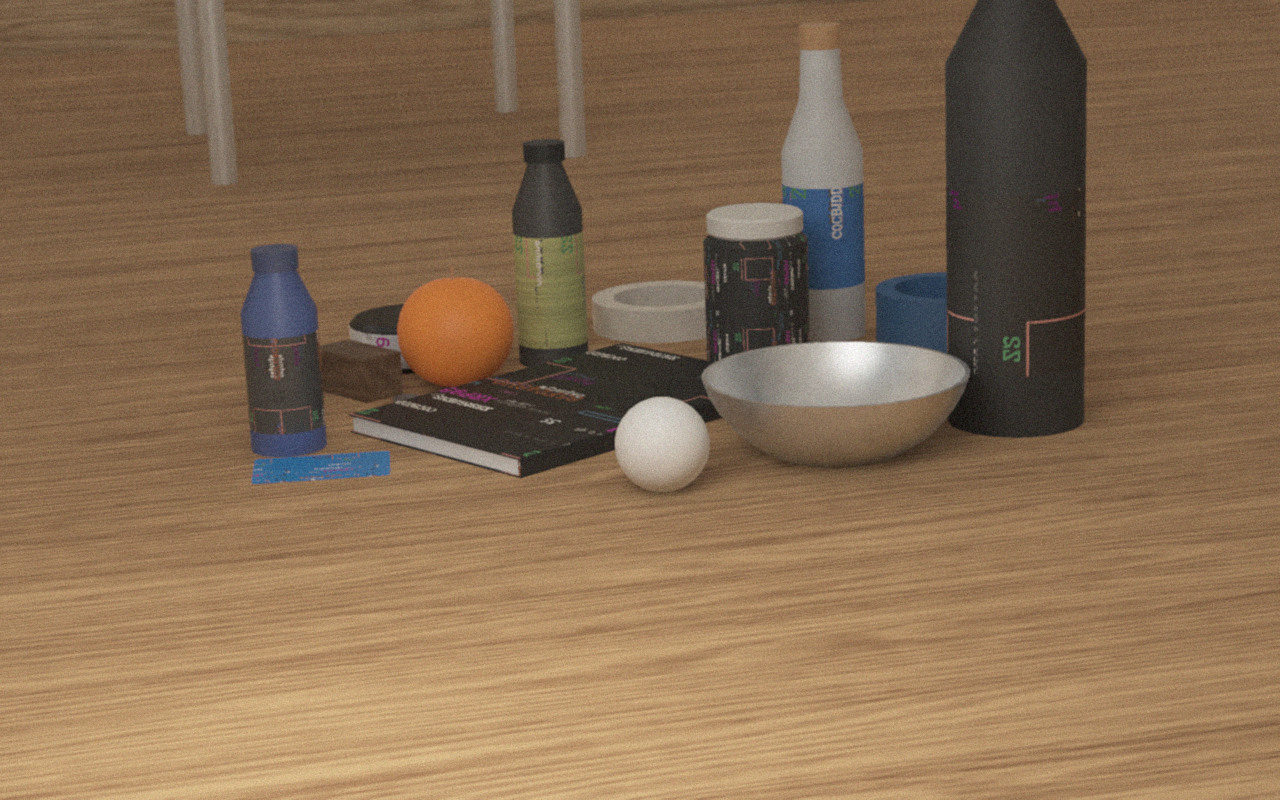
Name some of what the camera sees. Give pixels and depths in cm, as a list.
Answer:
- ball (662, 444): 146.0 cm
- jar (755, 278): 173.2 cm

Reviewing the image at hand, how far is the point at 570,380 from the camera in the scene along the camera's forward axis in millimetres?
1712

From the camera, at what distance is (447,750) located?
44.05 inches

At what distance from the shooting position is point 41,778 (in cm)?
110.6

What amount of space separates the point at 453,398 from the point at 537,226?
0.164 metres

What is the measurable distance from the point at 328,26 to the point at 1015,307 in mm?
2583

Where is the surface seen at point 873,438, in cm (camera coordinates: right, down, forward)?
(14.0, 2.3, 148.8)

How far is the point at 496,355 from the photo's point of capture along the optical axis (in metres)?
1.735

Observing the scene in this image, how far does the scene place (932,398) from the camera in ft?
4.884

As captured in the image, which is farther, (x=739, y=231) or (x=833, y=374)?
(x=739, y=231)

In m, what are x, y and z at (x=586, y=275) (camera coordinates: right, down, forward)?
(-0.045, -0.105, 2.110)

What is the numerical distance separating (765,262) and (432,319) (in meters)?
0.234

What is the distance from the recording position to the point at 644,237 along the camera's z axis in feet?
7.421

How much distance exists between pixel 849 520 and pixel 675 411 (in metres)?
0.125

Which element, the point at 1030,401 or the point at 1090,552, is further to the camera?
the point at 1030,401

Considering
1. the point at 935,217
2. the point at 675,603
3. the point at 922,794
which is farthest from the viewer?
the point at 935,217

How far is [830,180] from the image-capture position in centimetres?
181.2

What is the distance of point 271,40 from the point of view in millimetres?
3956
